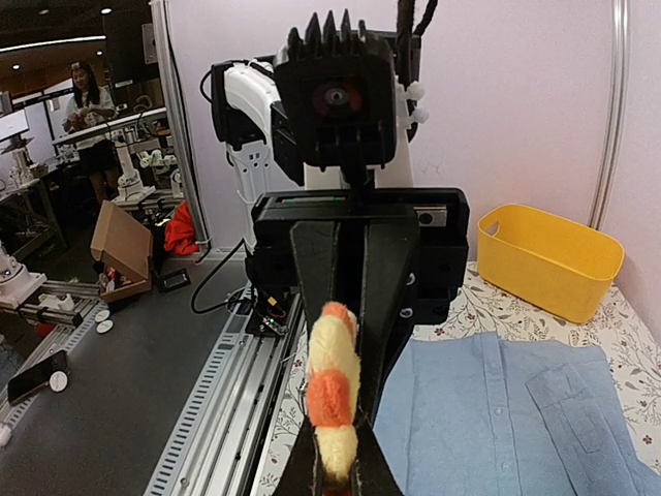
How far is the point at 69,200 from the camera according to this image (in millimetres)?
3107

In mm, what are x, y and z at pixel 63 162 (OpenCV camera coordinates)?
(-2836, -880, 2903)

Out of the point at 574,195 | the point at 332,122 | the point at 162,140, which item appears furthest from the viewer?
the point at 162,140

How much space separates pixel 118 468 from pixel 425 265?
20.33 inches

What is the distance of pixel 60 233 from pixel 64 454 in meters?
3.448

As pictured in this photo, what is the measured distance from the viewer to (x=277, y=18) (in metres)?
0.614

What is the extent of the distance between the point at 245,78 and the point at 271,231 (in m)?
0.308

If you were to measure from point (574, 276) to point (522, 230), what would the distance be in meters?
0.268

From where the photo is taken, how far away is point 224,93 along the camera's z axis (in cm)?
42.2

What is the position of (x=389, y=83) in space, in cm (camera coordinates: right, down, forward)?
(1.7, -4.8, 9.5)

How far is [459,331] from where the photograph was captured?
590mm

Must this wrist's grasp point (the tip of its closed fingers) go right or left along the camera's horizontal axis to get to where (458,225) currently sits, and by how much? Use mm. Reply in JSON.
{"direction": "right", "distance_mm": 56}

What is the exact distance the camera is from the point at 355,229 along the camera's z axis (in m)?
0.146

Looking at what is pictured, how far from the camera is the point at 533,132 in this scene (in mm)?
671

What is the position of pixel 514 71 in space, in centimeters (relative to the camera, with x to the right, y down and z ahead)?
(38.6, -36.8, 61.3)

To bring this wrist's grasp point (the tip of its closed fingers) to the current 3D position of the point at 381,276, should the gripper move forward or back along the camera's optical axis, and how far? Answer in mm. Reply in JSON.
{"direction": "forward", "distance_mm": 33}

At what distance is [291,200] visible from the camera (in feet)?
0.539

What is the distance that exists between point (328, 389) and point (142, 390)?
0.584m

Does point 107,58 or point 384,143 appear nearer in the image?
point 384,143

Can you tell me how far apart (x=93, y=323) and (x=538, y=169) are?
3.565 ft

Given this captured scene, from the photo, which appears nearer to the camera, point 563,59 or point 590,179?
point 563,59

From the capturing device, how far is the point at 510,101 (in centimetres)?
64.7

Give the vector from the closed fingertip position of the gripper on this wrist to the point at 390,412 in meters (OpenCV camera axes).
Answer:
(0.082, 0.182, 0.362)

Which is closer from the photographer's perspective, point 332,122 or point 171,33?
point 332,122

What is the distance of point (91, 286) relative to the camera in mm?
762

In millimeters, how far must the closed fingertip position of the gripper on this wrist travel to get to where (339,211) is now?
87

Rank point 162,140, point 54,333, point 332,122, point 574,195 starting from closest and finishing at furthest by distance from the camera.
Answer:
1. point 332,122
2. point 54,333
3. point 574,195
4. point 162,140
